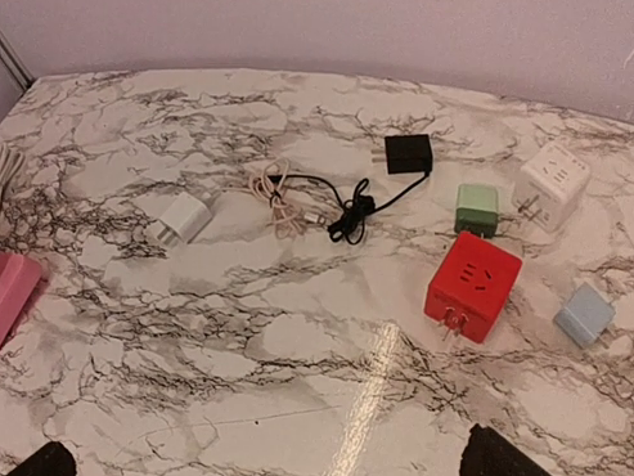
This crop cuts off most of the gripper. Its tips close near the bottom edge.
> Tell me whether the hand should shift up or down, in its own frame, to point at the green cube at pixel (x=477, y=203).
The gripper should go down.
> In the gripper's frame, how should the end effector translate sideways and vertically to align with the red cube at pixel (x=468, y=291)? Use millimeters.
It's 158 mm right and 78 mm down.
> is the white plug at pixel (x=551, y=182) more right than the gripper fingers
Yes.
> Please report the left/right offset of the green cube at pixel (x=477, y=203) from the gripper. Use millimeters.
Maybe 205 mm right.
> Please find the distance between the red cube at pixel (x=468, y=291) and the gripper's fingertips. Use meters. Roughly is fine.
0.27 m in a straight line.
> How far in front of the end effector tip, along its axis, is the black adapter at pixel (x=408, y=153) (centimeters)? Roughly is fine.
37 cm more.
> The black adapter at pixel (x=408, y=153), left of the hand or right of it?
The answer is right.
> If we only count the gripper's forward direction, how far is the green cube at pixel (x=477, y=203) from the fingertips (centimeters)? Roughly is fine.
About 30 cm, forward only.
